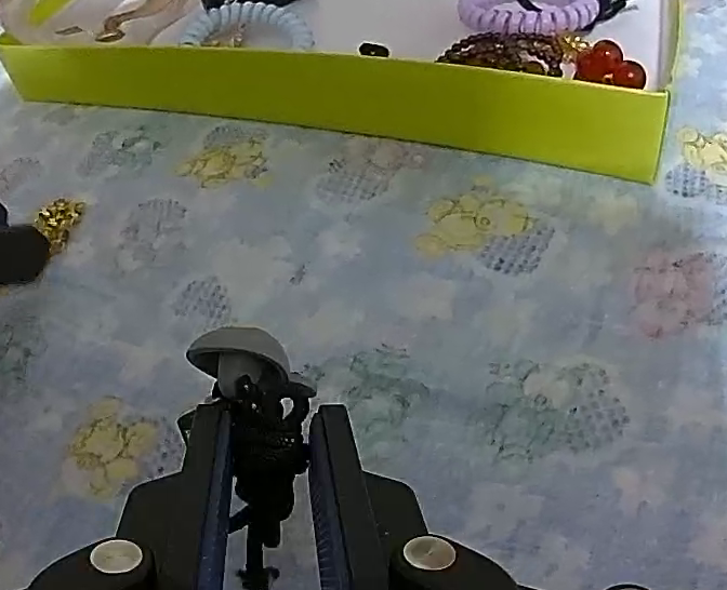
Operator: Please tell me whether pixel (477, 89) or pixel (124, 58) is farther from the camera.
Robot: pixel (124, 58)
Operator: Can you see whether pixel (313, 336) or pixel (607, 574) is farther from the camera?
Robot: pixel (313, 336)
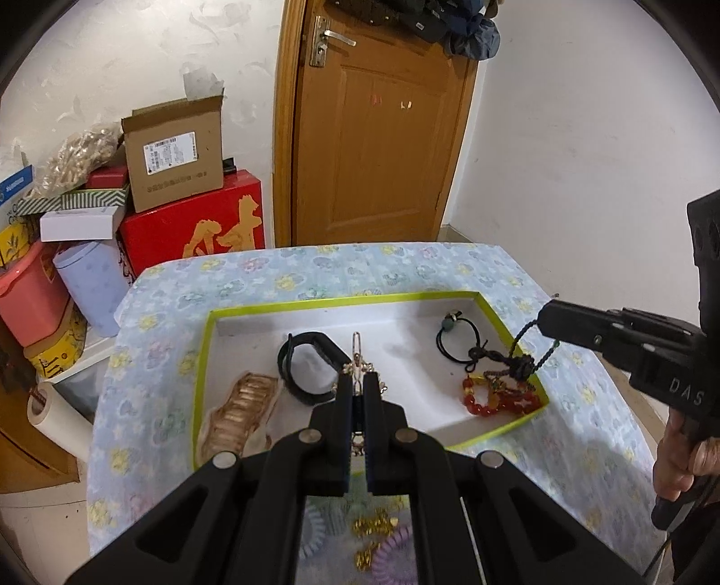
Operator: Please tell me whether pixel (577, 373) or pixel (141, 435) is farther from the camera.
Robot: pixel (577, 373)
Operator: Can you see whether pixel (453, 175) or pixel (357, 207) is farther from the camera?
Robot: pixel (453, 175)
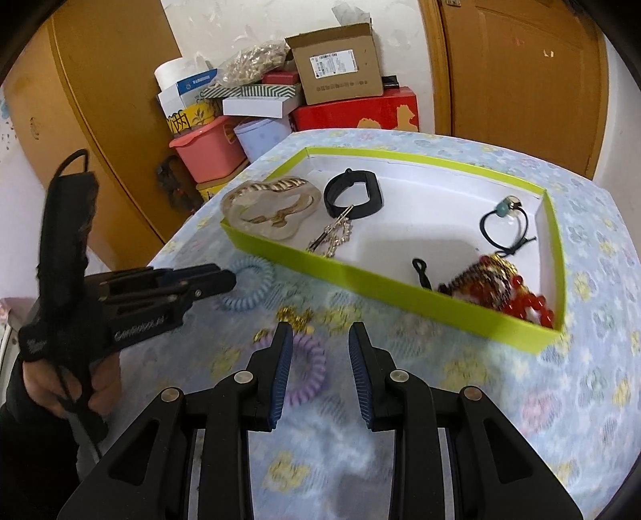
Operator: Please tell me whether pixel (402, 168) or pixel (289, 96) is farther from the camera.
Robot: pixel (289, 96)
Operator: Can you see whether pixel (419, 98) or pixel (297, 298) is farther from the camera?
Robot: pixel (419, 98)
